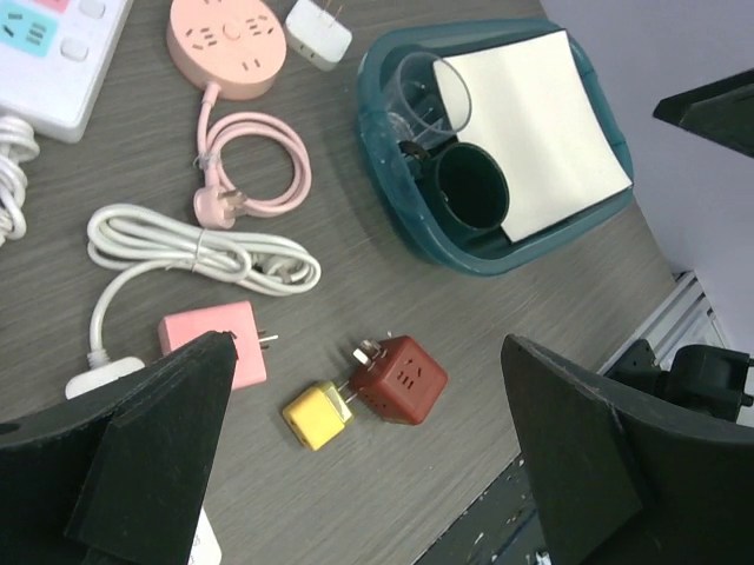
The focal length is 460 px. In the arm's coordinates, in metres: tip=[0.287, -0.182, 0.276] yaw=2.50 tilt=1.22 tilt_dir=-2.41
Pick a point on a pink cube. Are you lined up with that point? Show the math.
Pink cube: at (244, 324)
Going straight down, the gripper lands at: (220, 391)
Gap right in the image: about 0.003 m
Gap up in the image: about 0.043 m
Image right, in the arm's axes = (cos(yaw), sin(yaw)) = (cos(2.50), sin(2.50)) = (-0.801, 0.598)
Image up, in the arm's axes = (-sin(yaw), cos(yaw)) = (-0.598, -0.801)
Move = gap right * image right + gap up * image up = 0.003 * (-0.801, 0.598) + 0.043 * (-0.598, -0.801) = (-0.028, -0.033) m
Target = tip + move = (0.287, -0.182) + (-0.028, -0.033) = (0.259, -0.215) m
Length of the move = sqrt((-0.028)^2 + (-0.033)^2) = 0.043 m
Lined up (within 0.02 m)? 0.043 >= 0.02, so no
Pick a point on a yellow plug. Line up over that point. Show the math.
Yellow plug: at (315, 414)
Going straight down, the gripper lands at: (220, 391)
Gap right in the image: about 0.072 m
Gap up in the image: about -0.018 m
Image right, in the arm's axes = (cos(yaw), sin(yaw)) = (cos(2.50), sin(2.50)) = (-0.801, 0.598)
Image up, in the arm's axes = (-sin(yaw), cos(yaw)) = (-0.598, -0.801)
Move = gap right * image right + gap up * image up = 0.072 * (-0.801, 0.598) + (-0.018) * (-0.598, -0.801) = (-0.047, 0.057) m
Target = tip + move = (0.287, -0.182) + (-0.047, 0.057) = (0.240, -0.125) m
Length of the move = sqrt((-0.047)^2 + 0.057^2) = 0.074 m
Lined up before the move (within 0.02 m)? 0.074 >= 0.02, so no
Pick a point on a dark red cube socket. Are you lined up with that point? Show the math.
Dark red cube socket: at (401, 380)
Going straight down, the gripper lands at: (220, 391)
Gap right in the image: about 0.135 m
Gap up in the image: about 0.010 m
Image right, in the arm's axes = (cos(yaw), sin(yaw)) = (cos(2.50), sin(2.50)) = (-0.801, 0.598)
Image up, in the arm's axes = (-sin(yaw), cos(yaw)) = (-0.598, -0.801)
Move = gap right * image right + gap up * image up = 0.135 * (-0.801, 0.598) + 0.010 * (-0.598, -0.801) = (-0.114, 0.073) m
Target = tip + move = (0.287, -0.182) + (-0.114, 0.073) = (0.173, -0.109) m
Length of the move = sqrt((-0.114)^2 + 0.073^2) = 0.135 m
Lined up (within 0.02 m)? 0.135 >= 0.02, so no
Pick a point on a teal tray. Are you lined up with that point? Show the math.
Teal tray: at (395, 188)
Going straight down, the gripper lands at: (220, 391)
Gap right in the image: about 0.119 m
Gap up in the image: about 0.173 m
Image right, in the arm's axes = (cos(yaw), sin(yaw)) = (cos(2.50), sin(2.50)) = (-0.801, 0.598)
Image up, in the arm's axes = (-sin(yaw), cos(yaw)) = (-0.598, -0.801)
Move = gap right * image right + gap up * image up = 0.119 * (-0.801, 0.598) + 0.173 * (-0.598, -0.801) = (-0.199, -0.067) m
Target = tip + move = (0.287, -0.182) + (-0.199, -0.067) = (0.088, -0.249) m
Length of the move = sqrt((-0.199)^2 + (-0.067)^2) = 0.210 m
Lined up (within 0.02 m)? 0.210 >= 0.02, so no
